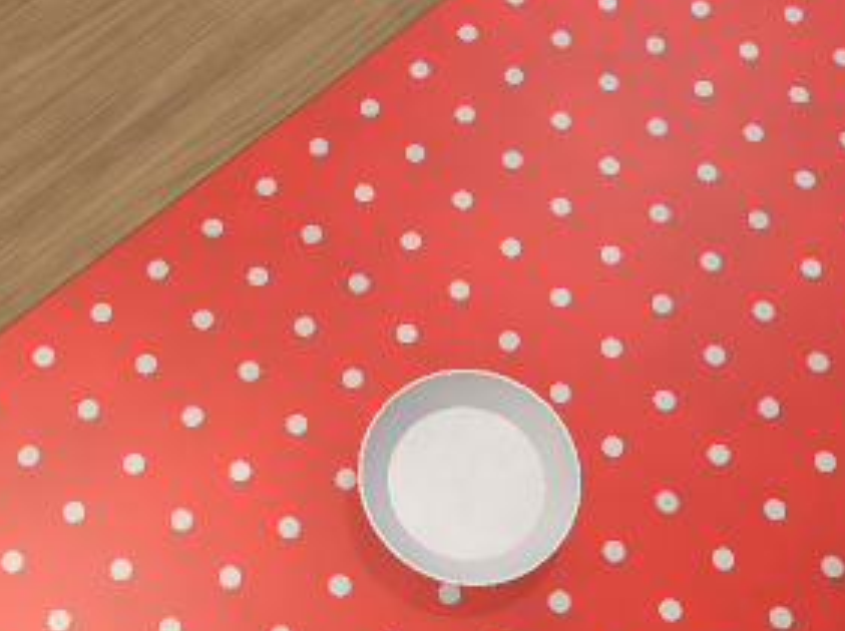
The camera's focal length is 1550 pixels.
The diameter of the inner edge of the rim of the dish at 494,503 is 3.2 in.
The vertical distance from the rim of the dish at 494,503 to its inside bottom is 0.4 in.
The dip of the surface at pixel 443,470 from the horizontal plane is 0 degrees.
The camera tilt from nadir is 22 degrees.
